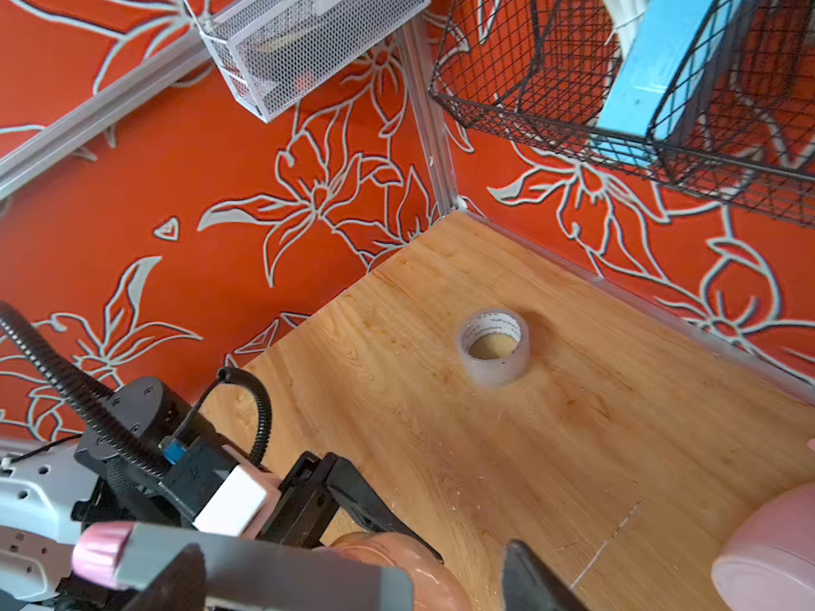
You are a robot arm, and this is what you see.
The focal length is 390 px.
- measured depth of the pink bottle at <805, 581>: 26 cm
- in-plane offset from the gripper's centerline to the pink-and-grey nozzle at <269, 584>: 2 cm to the left; 1 cm down
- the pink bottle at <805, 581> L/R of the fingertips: right
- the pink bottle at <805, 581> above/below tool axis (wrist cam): 16 cm down
